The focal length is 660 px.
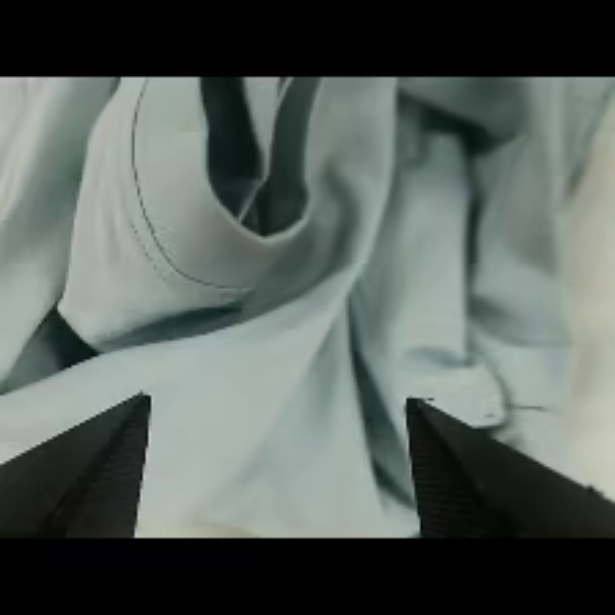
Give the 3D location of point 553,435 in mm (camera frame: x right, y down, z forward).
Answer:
(107, 47, 263)

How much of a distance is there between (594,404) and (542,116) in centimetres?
11.2

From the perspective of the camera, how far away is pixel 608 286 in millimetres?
252

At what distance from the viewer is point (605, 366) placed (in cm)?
25.5

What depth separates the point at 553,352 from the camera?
0.851 feet

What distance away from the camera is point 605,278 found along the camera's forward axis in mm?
252

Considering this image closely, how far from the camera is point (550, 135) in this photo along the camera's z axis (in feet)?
0.796

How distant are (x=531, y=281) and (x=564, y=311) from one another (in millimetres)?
17

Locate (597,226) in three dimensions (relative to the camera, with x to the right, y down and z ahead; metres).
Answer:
(0.118, -0.035, 0.250)

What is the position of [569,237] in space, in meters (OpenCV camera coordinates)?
(0.109, -0.031, 0.253)

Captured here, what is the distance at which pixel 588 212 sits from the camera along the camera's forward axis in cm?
25.0

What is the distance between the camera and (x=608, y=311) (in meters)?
0.252

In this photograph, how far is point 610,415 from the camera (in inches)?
10.15

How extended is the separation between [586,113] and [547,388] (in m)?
0.105

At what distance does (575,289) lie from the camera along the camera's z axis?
0.254 metres

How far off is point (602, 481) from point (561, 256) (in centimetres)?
9.2
